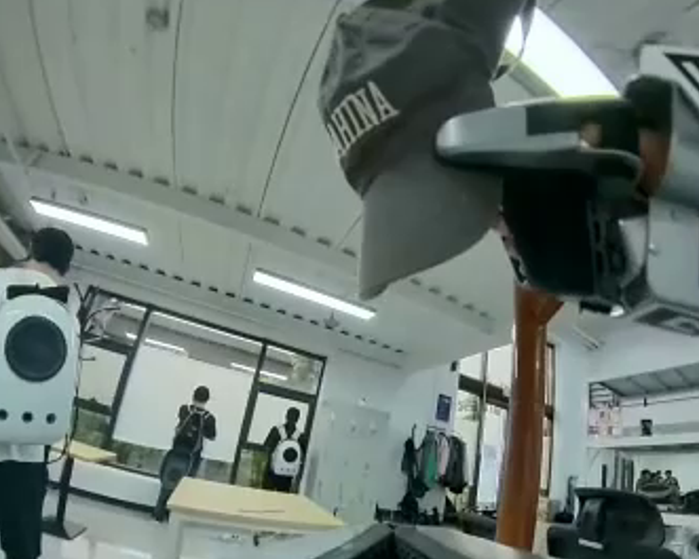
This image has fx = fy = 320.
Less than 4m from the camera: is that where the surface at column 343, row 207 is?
yes
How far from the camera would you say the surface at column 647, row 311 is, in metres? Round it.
Approximately 0.13m.
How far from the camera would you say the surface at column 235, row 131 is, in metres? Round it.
Roughly 1.97m from the viewpoint.
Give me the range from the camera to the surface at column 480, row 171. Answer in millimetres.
Estimated at 174mm.
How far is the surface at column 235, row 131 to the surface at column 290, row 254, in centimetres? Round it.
Around 101cm, point to point.
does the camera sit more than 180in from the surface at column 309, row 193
no
